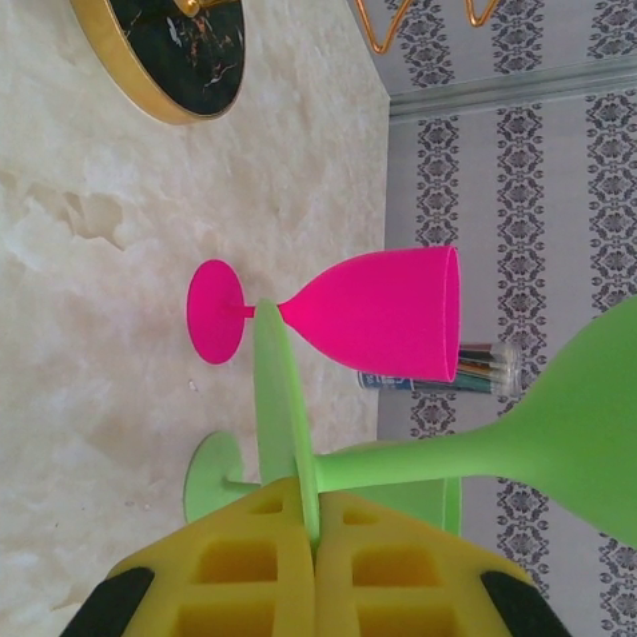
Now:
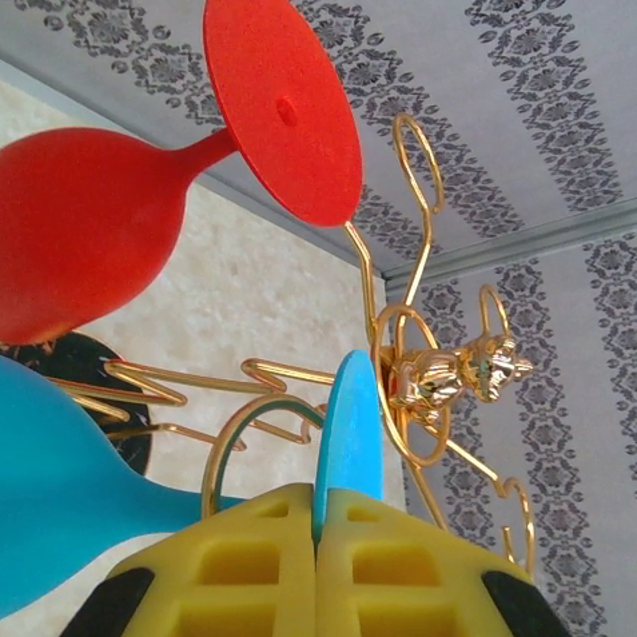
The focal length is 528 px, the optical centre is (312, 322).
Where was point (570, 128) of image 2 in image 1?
out of view
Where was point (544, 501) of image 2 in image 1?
[508, 324]
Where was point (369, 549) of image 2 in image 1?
on the gripper
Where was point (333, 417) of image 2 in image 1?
moved
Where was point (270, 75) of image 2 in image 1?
out of view
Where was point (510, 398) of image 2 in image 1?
[492, 231]
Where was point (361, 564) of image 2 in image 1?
on the gripper
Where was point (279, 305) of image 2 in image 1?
[325, 46]
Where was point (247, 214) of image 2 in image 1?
out of view
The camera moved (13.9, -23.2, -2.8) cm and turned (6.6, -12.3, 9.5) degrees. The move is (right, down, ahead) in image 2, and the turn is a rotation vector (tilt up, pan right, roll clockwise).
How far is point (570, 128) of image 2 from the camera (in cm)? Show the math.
Same point in image 1: out of view, so can't triangulate
Depth ≈ 58.3 cm
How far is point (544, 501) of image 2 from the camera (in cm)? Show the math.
Same point in image 1: (508, 324)
Lens distortion: small
Without the rotation = (508, 324) rotated by (-6.6, 12.3, -9.5) degrees = (654, 342)
Parallax in y = 342 − 501 = -159 px
Pixels from centre = 342 − 322 = 20 px
Depth = (focal length × move down − pixels from centre × move ahead) ÷ parallax = (528 × (-23.2) − 20 × (-2.8)) ÷ (-159) = (-12249.6 − (-56)) ÷ (-159) = -12193.6 ÷ (-159) = 76.7 cm
